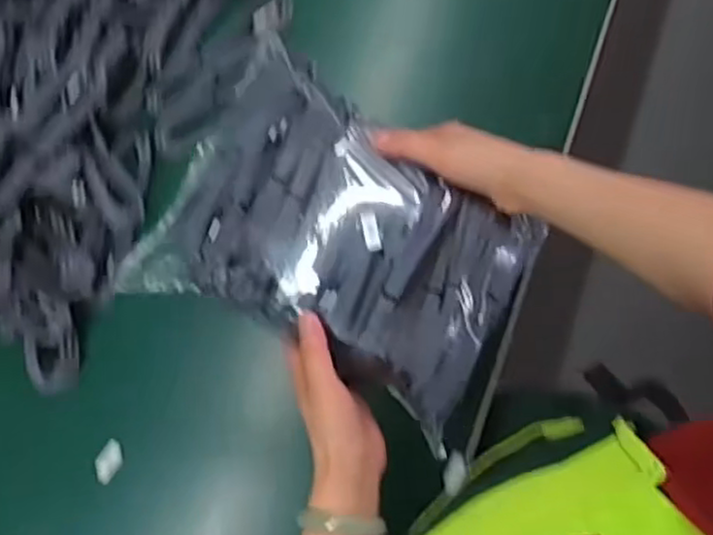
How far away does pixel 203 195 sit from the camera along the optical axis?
553 mm

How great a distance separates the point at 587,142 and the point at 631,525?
156.5cm

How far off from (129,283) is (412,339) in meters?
0.230

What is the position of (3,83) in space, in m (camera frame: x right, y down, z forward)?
(-0.297, -0.155, 0.623)

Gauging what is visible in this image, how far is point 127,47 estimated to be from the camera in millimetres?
669

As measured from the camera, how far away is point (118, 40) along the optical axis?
2.160 ft

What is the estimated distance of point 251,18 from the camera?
0.675 meters

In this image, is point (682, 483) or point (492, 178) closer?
point (682, 483)

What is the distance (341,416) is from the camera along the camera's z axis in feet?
1.640

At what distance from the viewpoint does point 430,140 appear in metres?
0.502

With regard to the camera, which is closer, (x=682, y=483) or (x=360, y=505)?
(x=682, y=483)

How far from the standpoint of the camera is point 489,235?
20.27 inches

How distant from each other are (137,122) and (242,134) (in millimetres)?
166

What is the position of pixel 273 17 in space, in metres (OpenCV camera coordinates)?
(-0.078, -0.233, 0.674)

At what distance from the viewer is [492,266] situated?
20.41 inches

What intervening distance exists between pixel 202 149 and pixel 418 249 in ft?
0.666

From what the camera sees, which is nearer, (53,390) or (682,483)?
(682,483)

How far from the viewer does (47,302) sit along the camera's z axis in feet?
2.049

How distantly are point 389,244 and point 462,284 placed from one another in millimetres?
60

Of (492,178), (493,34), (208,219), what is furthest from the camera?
(493,34)

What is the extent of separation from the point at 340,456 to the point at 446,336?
4.40 inches

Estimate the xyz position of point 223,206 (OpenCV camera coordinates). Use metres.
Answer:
(-0.098, -0.046, 0.542)

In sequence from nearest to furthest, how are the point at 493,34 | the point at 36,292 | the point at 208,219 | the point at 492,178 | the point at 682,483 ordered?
the point at 682,483, the point at 492,178, the point at 208,219, the point at 36,292, the point at 493,34
